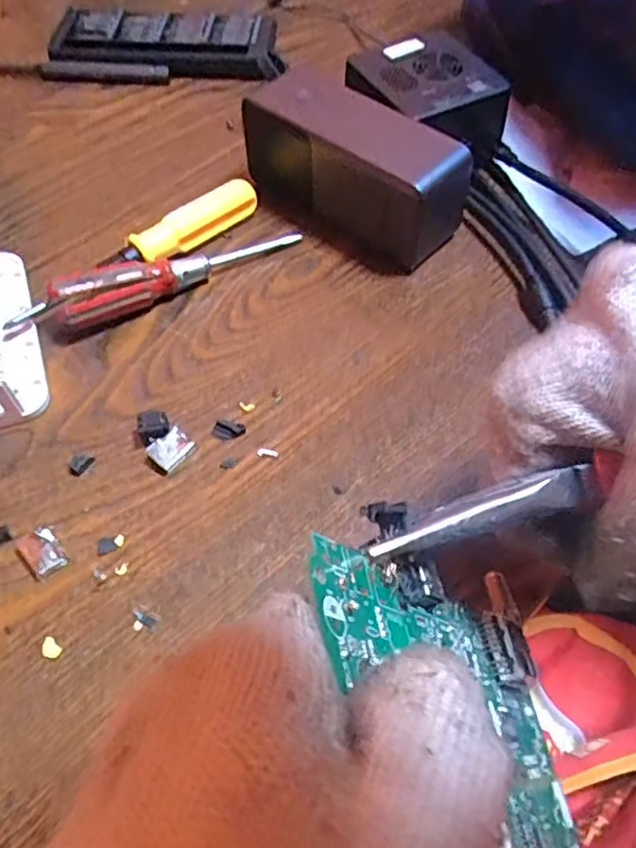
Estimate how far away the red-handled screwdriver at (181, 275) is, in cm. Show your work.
Edges: (49, 309), (302, 238)
Physical size parallel to the image plane ≈ 14.3 cm
Size in the image = sqrt((302 - 49)^2 + (309 - 238)^2) = 263 px
Focal length ≈ 660 px
Distance = focal length * physical size / size in the image = 660 * 14.3 / 263 = 35.9 cm
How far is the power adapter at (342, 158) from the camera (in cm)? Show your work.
Edges: (241, 109), (460, 224)
Physical size parallel to the image plane ≈ 14.5 cm
Size in the image = sqrt((460 - 241)^2 + (224 - 109)^2) = 247 px
Distance = focal length * physical size / size in the image = 660 * 14.5 / 247 = 38.7 cm
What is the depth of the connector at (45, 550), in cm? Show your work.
Edges: (28, 533), (54, 573)
Physical size parallel to the image plane ≈ 2.0 cm
Size in the image = sqrt((54 - 28)^2 + (573 - 533)^2) = 48 px
Distance = focal length * physical size / size in the image = 660 * 2.0 / 48 = 27.5 cm
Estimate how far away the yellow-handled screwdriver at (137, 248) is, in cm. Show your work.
Edges: (4, 324), (255, 192)
Physical size parallel to the image plane ≈ 16.0 cm
Size in the image = sqrt((255 - 4)^2 + (324 - 192)^2) = 284 px
Distance = focal length * physical size / size in the image = 660 * 16.0 / 284 = 37.2 cm
